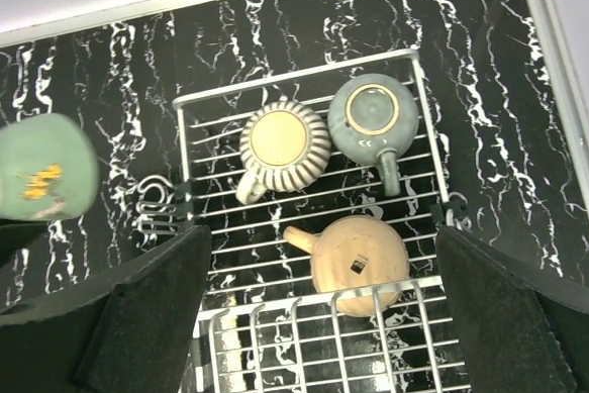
Depth-wise, along the approach, the tan cup at column 358, row 252 lies in front of the fingers by 11.0 centimetres.
Depth-wise, along the approach, the mint-green cup at column 47, row 158 lies in front of the fingers by 12.8 centimetres.
Depth-wise, along the approach, the grey-green cup at column 374, row 110 lies in front of the fingers by 23.0 centimetres.
